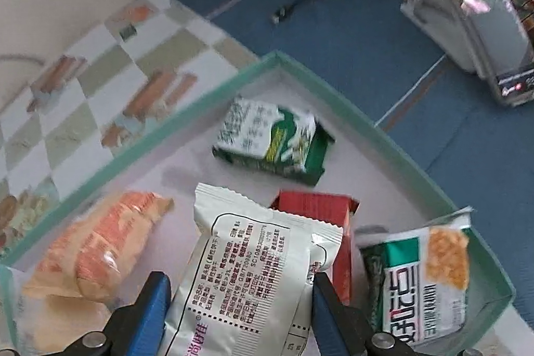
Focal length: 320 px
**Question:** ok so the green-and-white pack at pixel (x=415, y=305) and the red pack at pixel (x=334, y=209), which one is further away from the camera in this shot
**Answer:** red pack

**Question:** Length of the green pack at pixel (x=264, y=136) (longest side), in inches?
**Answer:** 3

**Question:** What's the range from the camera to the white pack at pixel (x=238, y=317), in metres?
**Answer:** 0.11

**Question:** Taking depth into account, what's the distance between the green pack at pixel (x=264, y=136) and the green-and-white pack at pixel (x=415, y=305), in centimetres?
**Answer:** 13

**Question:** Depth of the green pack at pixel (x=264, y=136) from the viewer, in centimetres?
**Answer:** 20

